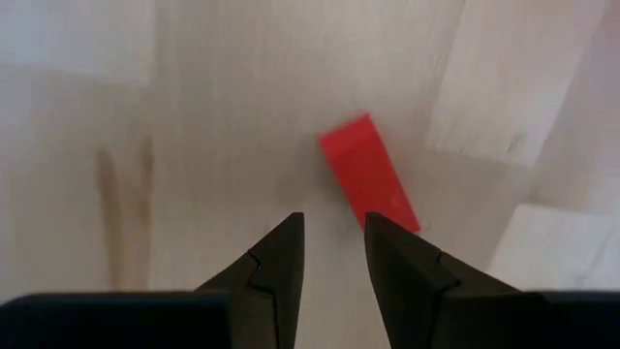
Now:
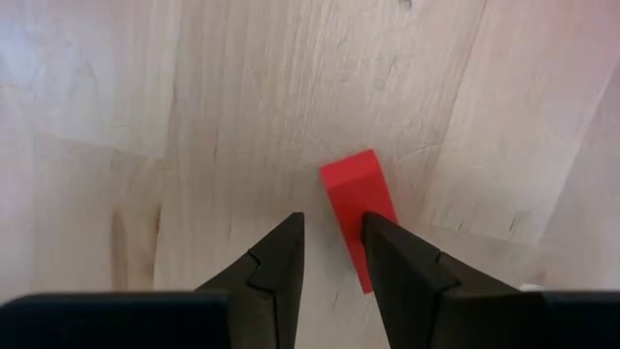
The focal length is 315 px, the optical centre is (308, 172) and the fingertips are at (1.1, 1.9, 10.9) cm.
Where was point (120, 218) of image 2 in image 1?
[108, 156]
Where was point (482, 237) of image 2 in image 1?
[482, 159]
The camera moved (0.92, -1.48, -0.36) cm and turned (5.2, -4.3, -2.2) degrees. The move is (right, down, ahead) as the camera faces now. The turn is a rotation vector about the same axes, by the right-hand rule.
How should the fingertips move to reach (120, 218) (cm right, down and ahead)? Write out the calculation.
Same point in image 1: (108, 156)
Lens distortion: small
Corrected for the turn = (108, 156) rotated by (-5.2, 4.3, 2.2) degrees = (140, 178)
Disparity in y = 178 − 218 = -40 px
Pixels from centre = 178 − 172 = 6 px
Depth = (focal length × move down − pixels from centre × move ahead) / disparity = (315 × (-1.48) − 6 × (-0.36)) / (-40) = (-466.2 − (-2.16)) / (-40) = -464.04 / (-40) = 11.6 cm
Right of the camera = (x − centre x) × depth / focal length = (120 − 308) × 11.6 / 315 = -6.9 cm
Down from the camera = (y − centre y) × depth / focal length = (218 − 172) × 11.6 / 315 = 1.7 cm
Offset = (right, down, depth) − fingertips = (-6.9, 1.7, 11.6) − (1.1, 1.9, 10.9) = (-8.0, -0.2, 0.7) cm
Between the fingers? no
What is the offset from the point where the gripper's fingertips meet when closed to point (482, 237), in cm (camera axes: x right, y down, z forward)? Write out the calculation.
Same point in image 1: (482, 159)
Lens distortion: small
Corrected for the turn = (482, 159) rotated by (-5.2, 4.3, 2.2) degrees = (514, 195)
Disparity in y = 195 − 237 = -42 px
Pixels from centre = 195 − 172 = 23 px
Depth = (focal length × move down − pixels from centre × move ahead) / disparity = (315 × (-1.48) − 23 × (-0.36)) / (-42) = (-466.2 − (-8.28)) / (-42) = -457.92 / (-42) = 10.9 cm
Right of the camera = (x − centre x) × depth / focal length = (482 − 308) × 10.9 / 315 = 6.0 cm
Down from the camera = (y − centre y) × depth / focal length = (237 − 172) × 10.9 / 315 = 2.2 cm
Offset = (right, down, depth) − fingertips = (6.0, 2.2, 10.9) − (1.1, 1.9, 10.9) = (4.9, 0.3, 0.0) cm
Between the fingers? no
